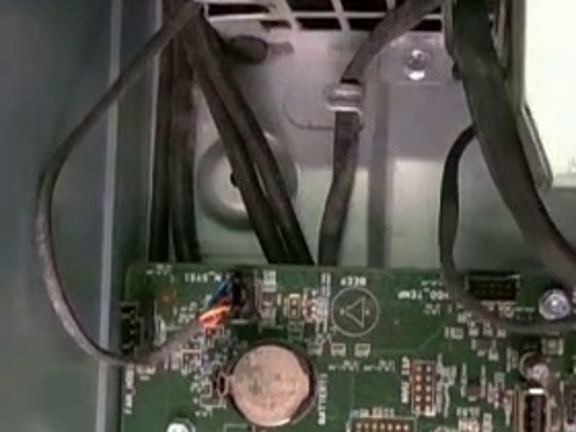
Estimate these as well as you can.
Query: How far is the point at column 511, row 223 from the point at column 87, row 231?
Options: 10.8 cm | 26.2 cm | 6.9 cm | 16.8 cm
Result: 10.8 cm
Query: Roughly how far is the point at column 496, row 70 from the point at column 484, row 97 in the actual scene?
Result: 0.5 cm
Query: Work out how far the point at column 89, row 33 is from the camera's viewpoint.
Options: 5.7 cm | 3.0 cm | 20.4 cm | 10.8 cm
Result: 20.4 cm
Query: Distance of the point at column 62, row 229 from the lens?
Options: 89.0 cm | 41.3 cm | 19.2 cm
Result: 19.2 cm
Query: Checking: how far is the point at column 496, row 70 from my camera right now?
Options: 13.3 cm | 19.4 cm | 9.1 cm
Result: 13.3 cm
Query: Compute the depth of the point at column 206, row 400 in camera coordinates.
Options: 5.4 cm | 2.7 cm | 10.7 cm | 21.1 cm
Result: 21.1 cm
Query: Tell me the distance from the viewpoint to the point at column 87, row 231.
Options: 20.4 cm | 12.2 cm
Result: 20.4 cm
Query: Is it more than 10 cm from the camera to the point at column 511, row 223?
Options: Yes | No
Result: Yes
